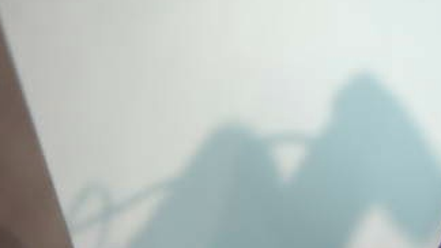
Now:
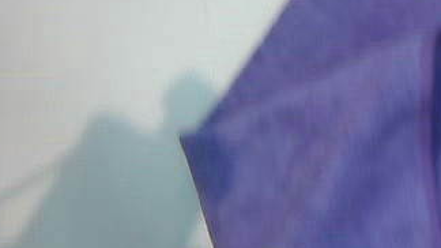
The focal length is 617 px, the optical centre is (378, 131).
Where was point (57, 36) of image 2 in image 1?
out of view
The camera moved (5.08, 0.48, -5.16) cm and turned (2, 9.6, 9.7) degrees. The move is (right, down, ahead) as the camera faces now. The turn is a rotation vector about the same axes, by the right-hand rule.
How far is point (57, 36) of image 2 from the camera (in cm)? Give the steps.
Match in image 1: out of view, so can't triangulate
Depth by eye ≈ 37.0 cm
